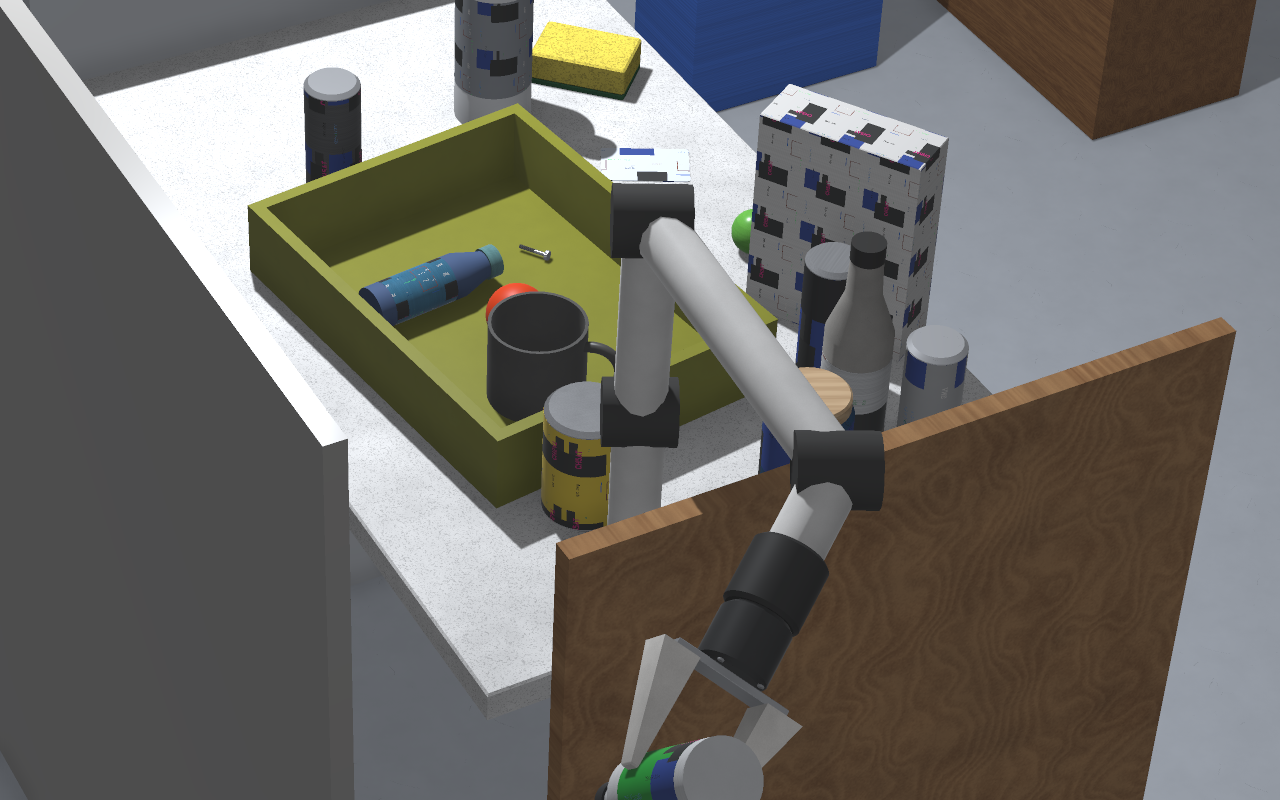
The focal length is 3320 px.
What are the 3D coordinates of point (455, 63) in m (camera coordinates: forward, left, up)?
(3.235, 0.180, 0.328)

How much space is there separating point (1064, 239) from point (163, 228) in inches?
84.82

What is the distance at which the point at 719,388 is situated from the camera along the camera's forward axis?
2.924 meters

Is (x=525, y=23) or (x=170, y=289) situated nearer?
(x=170, y=289)

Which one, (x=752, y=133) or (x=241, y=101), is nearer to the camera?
(x=241, y=101)

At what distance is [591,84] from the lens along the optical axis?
3303mm

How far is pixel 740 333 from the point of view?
7.818 ft

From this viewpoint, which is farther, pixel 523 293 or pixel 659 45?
pixel 659 45

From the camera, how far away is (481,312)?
3.028 metres

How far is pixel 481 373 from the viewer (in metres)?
2.960

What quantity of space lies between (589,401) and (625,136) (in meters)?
0.556

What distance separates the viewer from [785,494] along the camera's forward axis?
2.464 metres

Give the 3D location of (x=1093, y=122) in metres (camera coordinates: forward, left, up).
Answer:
(4.671, -0.639, 0.391)

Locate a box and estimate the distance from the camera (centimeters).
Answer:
[841, 195], 292.7 centimeters

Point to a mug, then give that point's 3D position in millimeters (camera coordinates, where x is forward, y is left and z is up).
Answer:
(536, 351), at (2965, 93, 43)

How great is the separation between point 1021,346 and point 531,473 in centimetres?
161.2

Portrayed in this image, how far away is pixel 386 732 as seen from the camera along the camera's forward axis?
3.731 metres

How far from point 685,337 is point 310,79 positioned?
1.400ft

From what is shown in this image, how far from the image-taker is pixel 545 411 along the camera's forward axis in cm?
276.0
